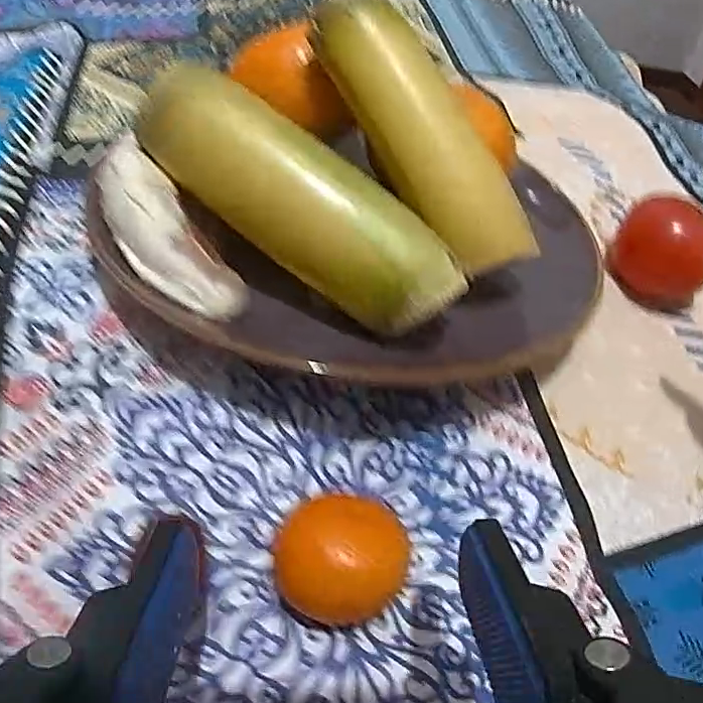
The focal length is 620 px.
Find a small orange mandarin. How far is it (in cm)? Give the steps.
Position in the image: (337, 547)
Endpoints: (274, 559), (409, 559)
Size in the image = 409 - 274 = 135 px
True size: about 3.2 cm
Distance = focal length * true size / size in the image = 620 * 3.2 / 135 = 14.7 cm
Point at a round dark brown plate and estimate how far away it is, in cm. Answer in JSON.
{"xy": [522, 315], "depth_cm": 20.0}
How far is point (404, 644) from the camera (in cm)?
14.9
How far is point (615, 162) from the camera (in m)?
0.299
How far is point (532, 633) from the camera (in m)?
0.079
